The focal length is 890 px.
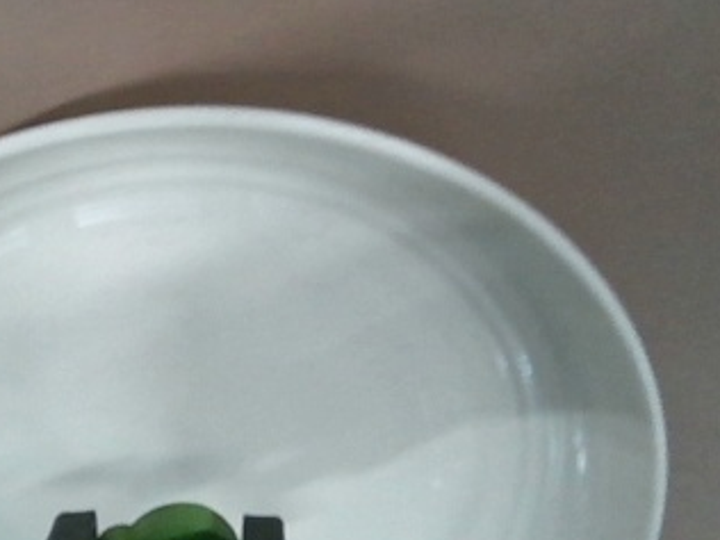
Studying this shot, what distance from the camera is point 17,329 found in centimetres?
16.3

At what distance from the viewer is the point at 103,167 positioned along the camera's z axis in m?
0.15

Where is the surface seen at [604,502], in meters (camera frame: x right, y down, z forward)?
(0.052, 0.050, 0.200)

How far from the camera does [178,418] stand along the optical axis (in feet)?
0.59

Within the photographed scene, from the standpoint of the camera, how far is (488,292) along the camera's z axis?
175 mm

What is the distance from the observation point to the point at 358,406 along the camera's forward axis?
0.19 metres

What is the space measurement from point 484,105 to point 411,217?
0.03 metres

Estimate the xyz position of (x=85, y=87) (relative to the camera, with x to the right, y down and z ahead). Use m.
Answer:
(-0.049, -0.033, 0.151)

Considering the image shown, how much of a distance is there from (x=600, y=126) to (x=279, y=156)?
2.66 inches

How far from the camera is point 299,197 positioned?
0.16m

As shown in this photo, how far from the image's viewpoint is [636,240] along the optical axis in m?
0.19

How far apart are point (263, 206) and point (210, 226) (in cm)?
1.1

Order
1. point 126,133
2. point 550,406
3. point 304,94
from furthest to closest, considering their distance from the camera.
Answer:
point 550,406
point 304,94
point 126,133

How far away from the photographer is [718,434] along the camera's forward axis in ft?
0.73

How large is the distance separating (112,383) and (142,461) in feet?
0.07

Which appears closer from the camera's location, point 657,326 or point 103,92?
point 103,92

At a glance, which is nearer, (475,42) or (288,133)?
(288,133)

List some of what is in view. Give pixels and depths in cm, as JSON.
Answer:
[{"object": "beige plate", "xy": [502, 267], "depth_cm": 17.0}]
